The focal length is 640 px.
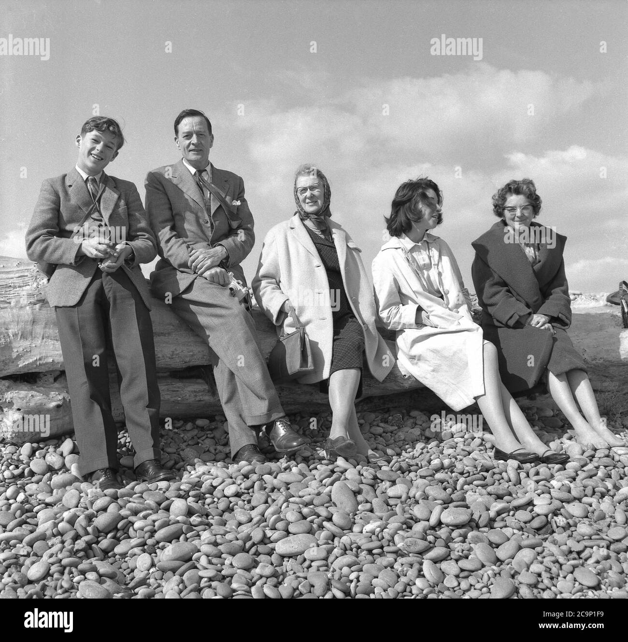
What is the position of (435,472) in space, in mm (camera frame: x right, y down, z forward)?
(921, 1147, 4875)

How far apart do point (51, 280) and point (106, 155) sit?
1045 millimetres

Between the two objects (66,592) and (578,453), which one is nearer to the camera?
(66,592)

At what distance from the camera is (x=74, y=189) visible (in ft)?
16.3

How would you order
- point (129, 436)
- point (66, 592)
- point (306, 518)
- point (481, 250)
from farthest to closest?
point (481, 250) > point (129, 436) > point (306, 518) > point (66, 592)

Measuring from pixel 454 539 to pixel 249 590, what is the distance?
1.30 meters

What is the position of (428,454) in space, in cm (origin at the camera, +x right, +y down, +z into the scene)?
(92, 108, 519)

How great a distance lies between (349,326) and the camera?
17.6 feet

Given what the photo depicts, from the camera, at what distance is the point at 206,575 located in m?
3.53

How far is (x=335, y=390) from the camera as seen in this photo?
5027 mm

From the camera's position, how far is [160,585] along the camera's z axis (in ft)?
11.7

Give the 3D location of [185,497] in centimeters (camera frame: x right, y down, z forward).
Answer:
(-87, 120, 437)

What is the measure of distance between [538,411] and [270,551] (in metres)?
3.56

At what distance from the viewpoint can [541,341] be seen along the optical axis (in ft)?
18.1

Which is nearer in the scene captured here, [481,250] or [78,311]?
[78,311]

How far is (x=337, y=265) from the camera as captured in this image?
5641 millimetres

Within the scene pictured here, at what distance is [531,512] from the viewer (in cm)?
427

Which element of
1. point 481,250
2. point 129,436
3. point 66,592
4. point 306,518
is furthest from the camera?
point 481,250

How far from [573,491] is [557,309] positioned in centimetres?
189

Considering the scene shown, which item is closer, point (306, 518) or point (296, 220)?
point (306, 518)

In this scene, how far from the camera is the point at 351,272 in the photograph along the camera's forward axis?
566 centimetres

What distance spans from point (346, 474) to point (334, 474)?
92mm

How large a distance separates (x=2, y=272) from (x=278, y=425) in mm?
2652
